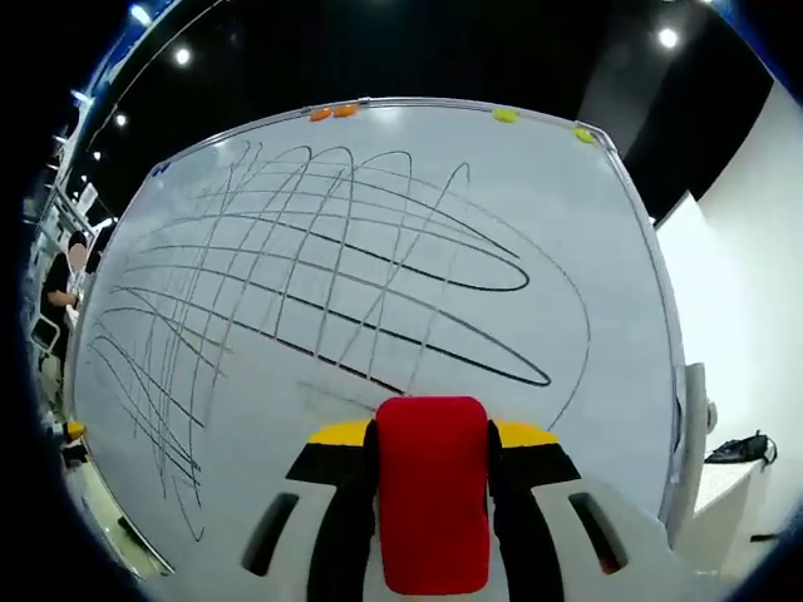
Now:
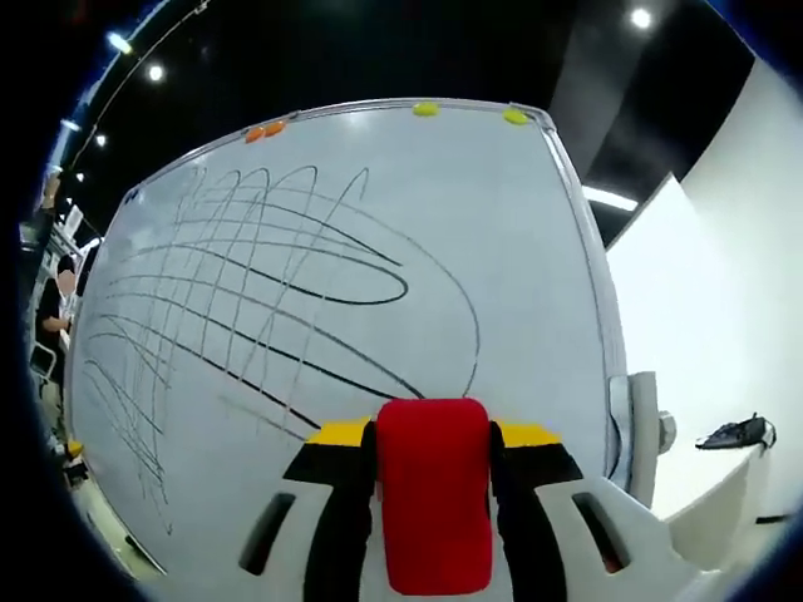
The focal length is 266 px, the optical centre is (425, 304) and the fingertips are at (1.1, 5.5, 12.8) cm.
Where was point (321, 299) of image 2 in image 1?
[444, 282]
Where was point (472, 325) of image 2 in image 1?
[583, 316]
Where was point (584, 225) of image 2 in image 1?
[649, 240]
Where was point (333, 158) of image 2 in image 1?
[425, 148]
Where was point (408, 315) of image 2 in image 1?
[531, 303]
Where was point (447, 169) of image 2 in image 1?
[540, 177]
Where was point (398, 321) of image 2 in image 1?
[523, 309]
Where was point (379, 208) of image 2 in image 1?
[488, 203]
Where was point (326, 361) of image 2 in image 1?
[456, 346]
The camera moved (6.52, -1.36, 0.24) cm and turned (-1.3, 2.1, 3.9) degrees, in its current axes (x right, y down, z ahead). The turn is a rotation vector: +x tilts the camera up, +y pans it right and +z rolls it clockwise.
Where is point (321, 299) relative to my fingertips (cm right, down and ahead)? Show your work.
Same point in image 1: (444, 282)
Lens distortion: small
With the camera's turn undone = (444, 282) rotated by (1.3, -2.1, -3.9) degrees = (433, 275)
Parallax in x = 433 - 321 = 112 px
Pixels from centre = 433 - 425 = 8 px
Depth = (focal length · move right - pixels from centre · move ahead) / parallax = (266 · 6.52 - 8 · 0.24) / 112 = (1734.32 - 1.92) / 112 = 1732.4 / 112 = 15.5 cm
Right of the camera ≈ -6.4 cm
Down from the camera ≈ -0.3 cm
From the fingertips = (right, down, depth) - fingertips = (-6.4, -0.3, 15.5) - (1.1, 5.5, 12.8) = (-7.5, -5.8, 2.7) cm
Between the fingers? no
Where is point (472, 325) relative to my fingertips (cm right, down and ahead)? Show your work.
Same point in image 1: (583, 316)
Lens distortion: too large to triangulate
Depth ≈ 14.2 cm
Right of the camera = (x - centre x) · depth / focal length = (472 - 425) · 14.2 / 266 = 2.5 cm
Down from the camera = (y - centre y) · depth / focal length = (325 - 304) · 14.2 / 266 = 1.1 cm
From the fingertips = (right, down, depth) - fingertips = (2.5, 1.1, 14.2) - (1.1, 5.5, 12.8) = (1.4, -4.4, 1.4) cm
Between the fingers? no
